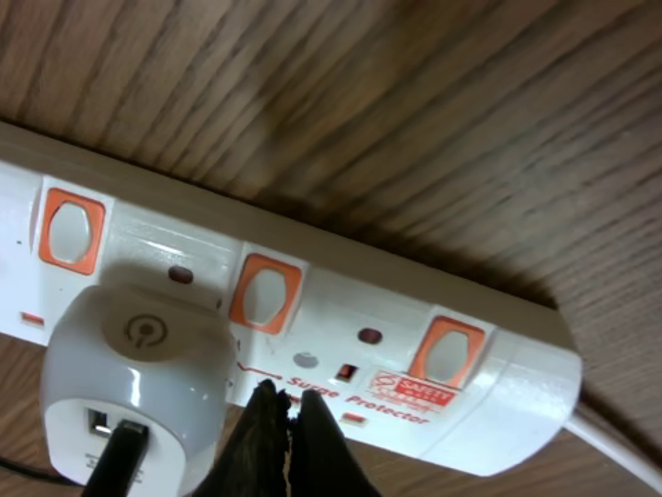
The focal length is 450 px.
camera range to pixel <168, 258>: 11.5 centimeters.
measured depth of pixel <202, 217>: 11.7 centimeters.
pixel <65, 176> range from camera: 11.0 centimeters.
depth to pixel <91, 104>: 11.5 centimeters.
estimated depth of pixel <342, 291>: 12.1 centimeters.
